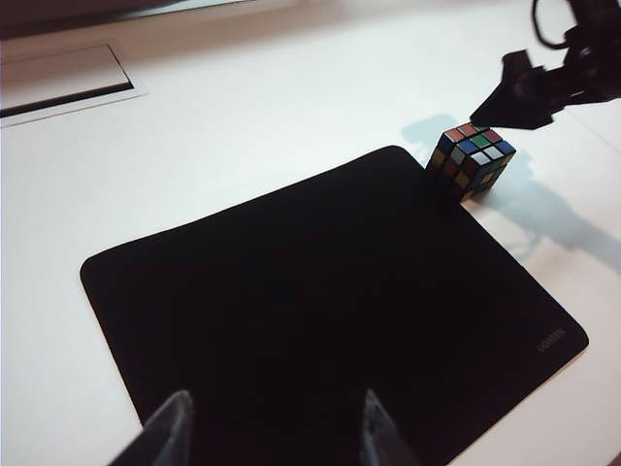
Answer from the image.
left or right of the jaws: the cube
Right.

How far ahead, along the approach direction, is the cube from the gripper fingers?
Roughly 36.4 centimeters.

